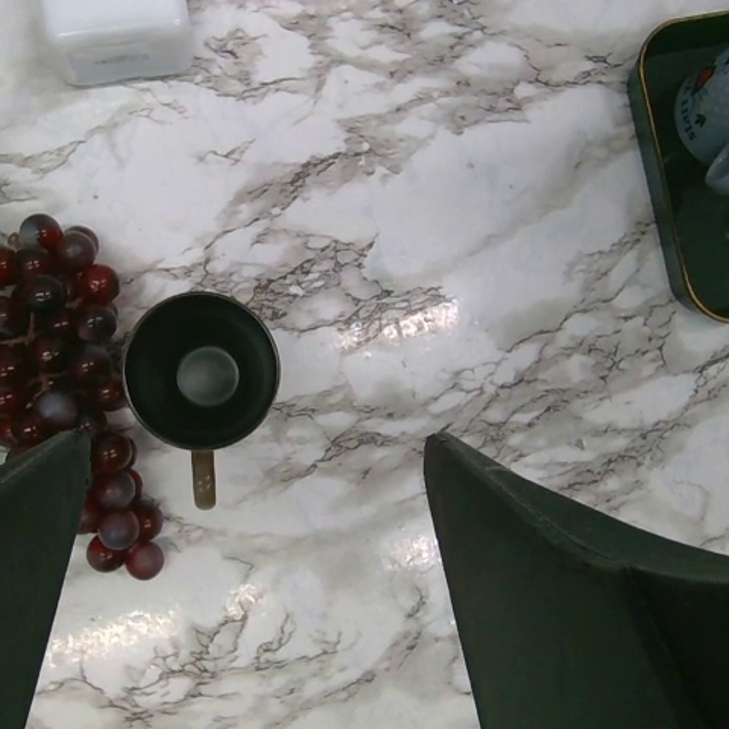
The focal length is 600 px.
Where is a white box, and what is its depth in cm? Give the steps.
Pixel: (117, 31)
Edges: (50, 43), (192, 43)
Size in pixels = 192 − 50 = 142 px
Actual size ≈ 7.1 cm
Distance from the camera = focal length × actual size / size in pixels = 600 × 7.1 / 142 = 30.0 cm
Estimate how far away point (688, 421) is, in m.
0.363
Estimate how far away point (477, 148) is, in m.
0.356
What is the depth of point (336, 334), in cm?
34.5
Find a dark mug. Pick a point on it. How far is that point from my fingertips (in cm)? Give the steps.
Where the fingertips would meet: at (254, 447), depth ≈ 14.9 cm
Dark mug: at (201, 372), depth ≈ 33.0 cm
Forward = object depth − fingertip depth = 33.0 − 14.9 = 18.1 cm
Right of the fingertips ≈ -3.8 cm
Down from the fingertips ≈ -1.8 cm
Total distance = √(forward² + right² + down²) = √(18.1² + (-3.8)² + (-1.8)²) = 18.6 cm
